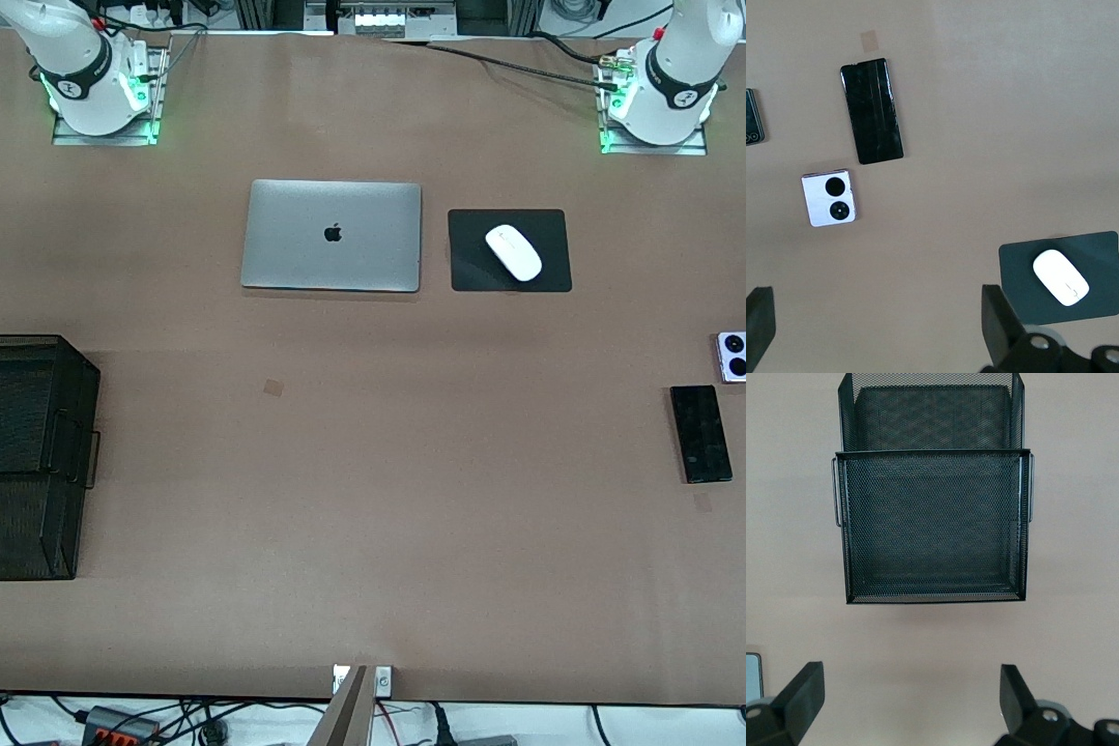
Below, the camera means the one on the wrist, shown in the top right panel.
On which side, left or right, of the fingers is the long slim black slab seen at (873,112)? left
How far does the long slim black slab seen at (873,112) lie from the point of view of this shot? 546 millimeters
